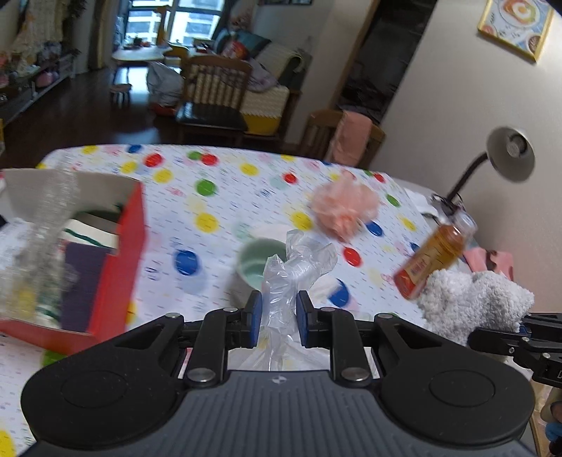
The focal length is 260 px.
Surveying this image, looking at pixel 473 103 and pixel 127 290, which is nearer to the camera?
pixel 127 290

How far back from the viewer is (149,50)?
256.0cm

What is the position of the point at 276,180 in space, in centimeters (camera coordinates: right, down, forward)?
(-0.2, -11.9, 57.4)

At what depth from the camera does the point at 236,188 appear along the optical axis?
0.514m

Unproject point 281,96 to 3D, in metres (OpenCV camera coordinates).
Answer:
(0.023, -1.032, 1.778)

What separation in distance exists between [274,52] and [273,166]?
1.907 m

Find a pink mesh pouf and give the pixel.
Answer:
[346, 207]

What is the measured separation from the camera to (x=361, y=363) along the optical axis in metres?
0.064

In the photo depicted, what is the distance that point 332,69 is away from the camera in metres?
1.810

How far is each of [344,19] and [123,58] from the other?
2392mm

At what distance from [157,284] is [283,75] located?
1946 mm

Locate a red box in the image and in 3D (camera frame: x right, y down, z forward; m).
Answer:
(132, 246), at (-0.179, 0.014, 0.289)

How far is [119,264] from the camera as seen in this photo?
0.795ft

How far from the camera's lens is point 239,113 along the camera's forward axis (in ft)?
5.142

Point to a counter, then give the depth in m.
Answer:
(225, 197), 0.489 m

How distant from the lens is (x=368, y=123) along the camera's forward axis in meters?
1.094

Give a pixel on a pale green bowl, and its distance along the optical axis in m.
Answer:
[258, 258], 0.353 m

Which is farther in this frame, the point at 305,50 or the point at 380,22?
the point at 380,22

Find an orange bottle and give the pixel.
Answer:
(434, 257)

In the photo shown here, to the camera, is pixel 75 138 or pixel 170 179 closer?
pixel 170 179

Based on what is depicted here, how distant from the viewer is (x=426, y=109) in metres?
0.917

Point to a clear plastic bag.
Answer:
[292,271]

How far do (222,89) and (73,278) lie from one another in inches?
67.91
